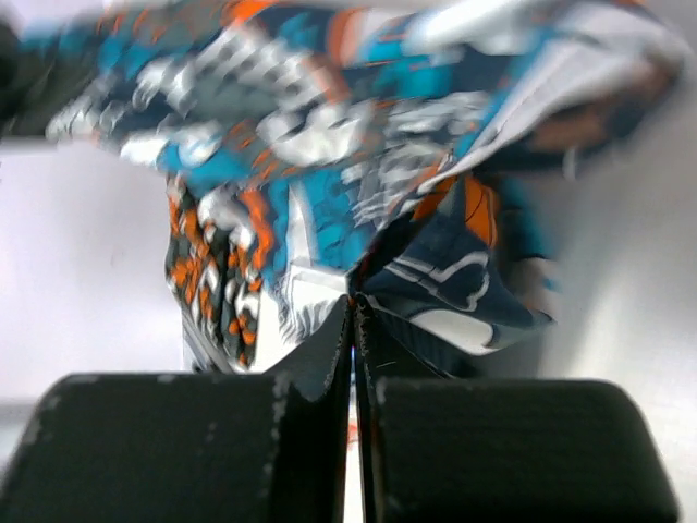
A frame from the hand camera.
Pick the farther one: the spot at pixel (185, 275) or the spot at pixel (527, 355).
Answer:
the spot at pixel (185, 275)
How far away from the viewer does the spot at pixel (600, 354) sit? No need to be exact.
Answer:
20 centimeters
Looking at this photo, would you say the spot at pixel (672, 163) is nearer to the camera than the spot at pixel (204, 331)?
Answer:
yes
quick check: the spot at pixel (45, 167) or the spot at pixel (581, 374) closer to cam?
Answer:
the spot at pixel (581, 374)
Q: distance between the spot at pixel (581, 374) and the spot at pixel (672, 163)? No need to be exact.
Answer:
11 centimeters
